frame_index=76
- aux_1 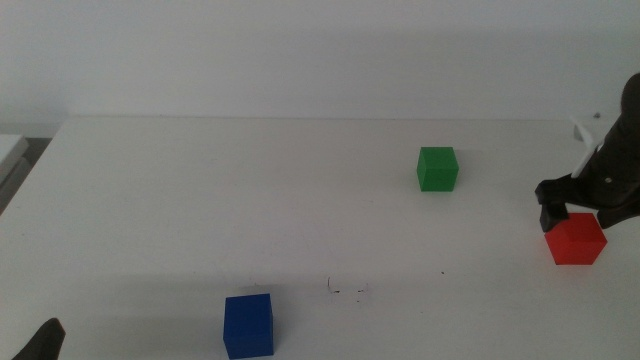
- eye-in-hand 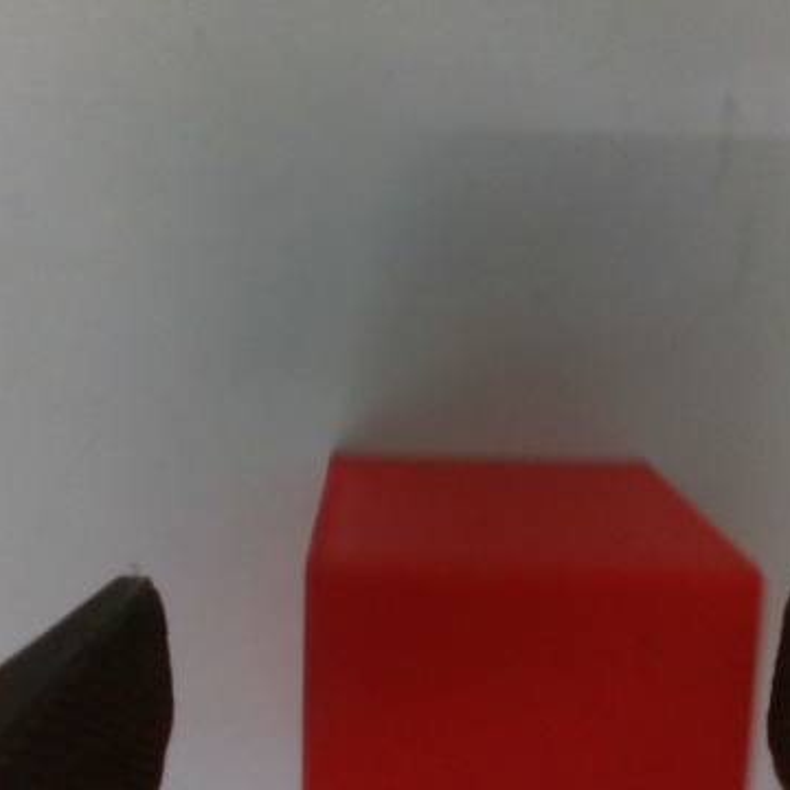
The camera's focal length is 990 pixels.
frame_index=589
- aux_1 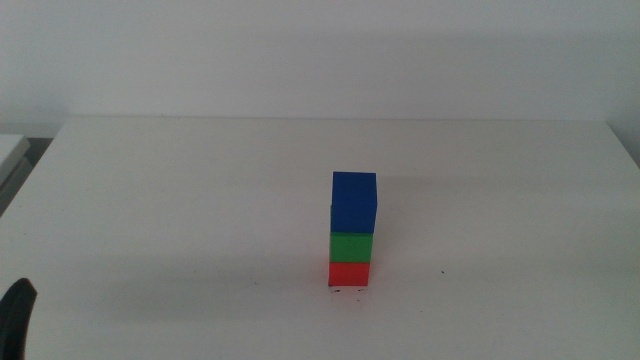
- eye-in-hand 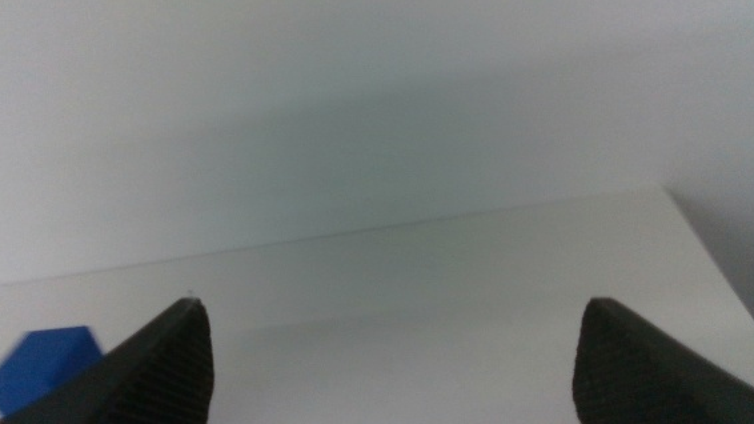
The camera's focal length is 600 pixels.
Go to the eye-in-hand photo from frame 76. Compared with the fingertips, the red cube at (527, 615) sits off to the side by 0.6 cm to the right.
